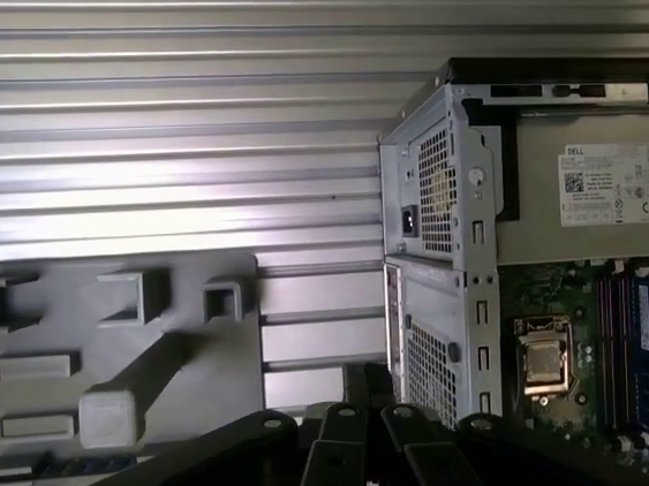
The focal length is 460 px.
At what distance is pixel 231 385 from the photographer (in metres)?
0.370

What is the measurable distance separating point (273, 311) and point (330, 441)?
0.284 metres

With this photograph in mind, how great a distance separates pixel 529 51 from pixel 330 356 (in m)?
0.315

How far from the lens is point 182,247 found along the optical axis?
0.370 meters

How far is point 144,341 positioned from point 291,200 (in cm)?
16.2

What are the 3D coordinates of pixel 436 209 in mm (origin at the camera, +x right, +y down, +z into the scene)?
(71, -22, 289)

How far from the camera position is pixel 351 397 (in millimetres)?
133

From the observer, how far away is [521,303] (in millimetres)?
384

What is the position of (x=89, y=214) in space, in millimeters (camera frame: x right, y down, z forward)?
(-188, -23, 363)

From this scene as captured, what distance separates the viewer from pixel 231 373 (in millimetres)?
370

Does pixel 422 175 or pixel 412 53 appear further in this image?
pixel 412 53

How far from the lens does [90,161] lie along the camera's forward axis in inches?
14.28

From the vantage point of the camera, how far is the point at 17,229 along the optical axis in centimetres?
35.9

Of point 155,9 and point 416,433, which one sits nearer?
point 416,433

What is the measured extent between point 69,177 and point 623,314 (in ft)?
1.552

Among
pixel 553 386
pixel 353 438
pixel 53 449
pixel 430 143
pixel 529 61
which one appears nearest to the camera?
pixel 353 438

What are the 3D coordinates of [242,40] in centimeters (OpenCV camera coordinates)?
(-6.7, -16.5, 37.0)

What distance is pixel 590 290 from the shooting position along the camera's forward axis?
1.276 feet

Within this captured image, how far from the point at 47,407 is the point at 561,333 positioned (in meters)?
0.422

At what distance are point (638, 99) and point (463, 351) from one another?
0.511ft

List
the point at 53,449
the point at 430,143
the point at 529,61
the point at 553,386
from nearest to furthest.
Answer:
the point at 529,61
the point at 430,143
the point at 53,449
the point at 553,386

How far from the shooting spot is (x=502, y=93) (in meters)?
0.219
